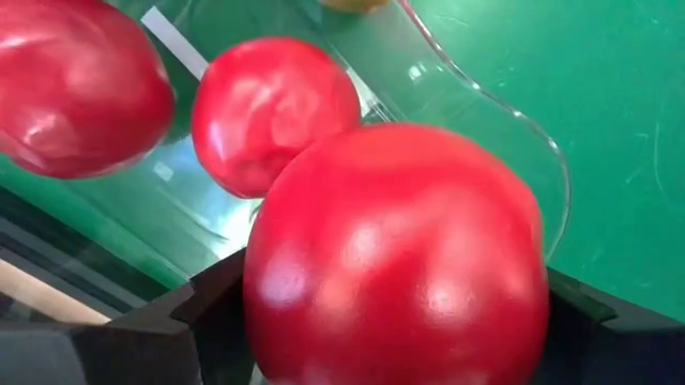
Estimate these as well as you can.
From the camera, how far is the small bright red tomato-like fruit @ column 276, row 101?
Approx. 11.5 cm.

The small bright red tomato-like fruit @ column 276, row 101 sits on which side of the fingers, left or right?
Left.

Is it an upward or downward move in the gripper's image to point at the small bright red tomato-like fruit @ column 276, row 101?
Up.

